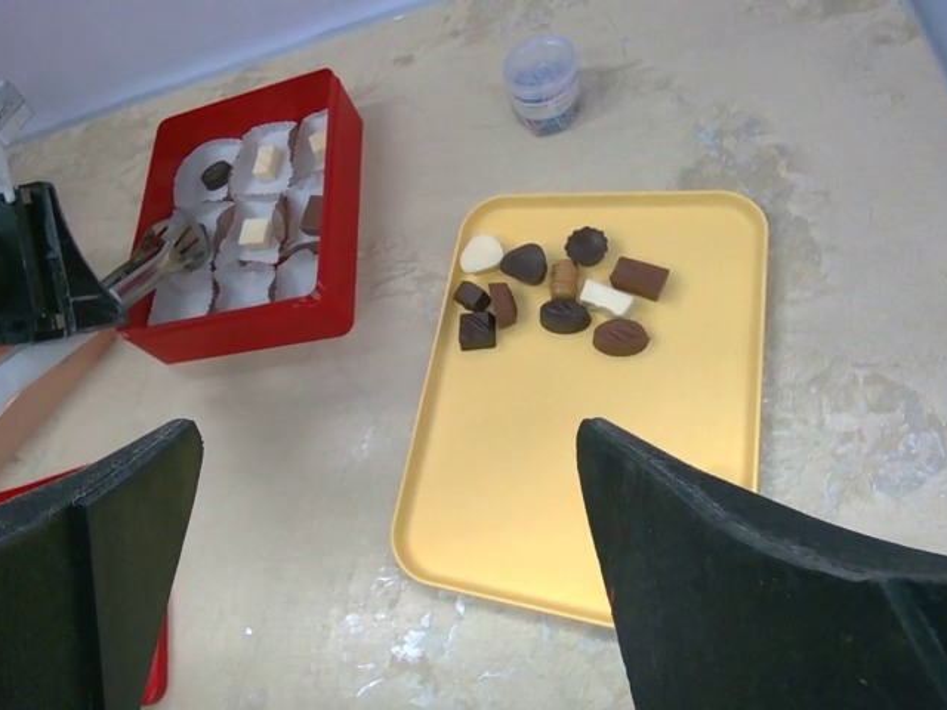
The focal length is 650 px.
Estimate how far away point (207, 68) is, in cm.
78.3
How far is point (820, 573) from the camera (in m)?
0.07
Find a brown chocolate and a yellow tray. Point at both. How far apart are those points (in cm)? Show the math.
Brown chocolate: at (641, 277), depth ≈ 44.5 cm
Yellow tray: at (489, 533), depth ≈ 43.0 cm
Gap across the image ≈ 20.5 cm
Depth gap = 44.5 - 43.0 = 1.5 cm
Distance = √(gap across the image² + depth gap²) = √(20.5² + 1.5²) = 20.6 cm
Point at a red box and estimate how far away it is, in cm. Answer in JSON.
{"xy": [305, 318], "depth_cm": 50.8}
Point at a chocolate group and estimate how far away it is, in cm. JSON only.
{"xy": [523, 265], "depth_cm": 47.9}
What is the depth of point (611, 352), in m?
0.44
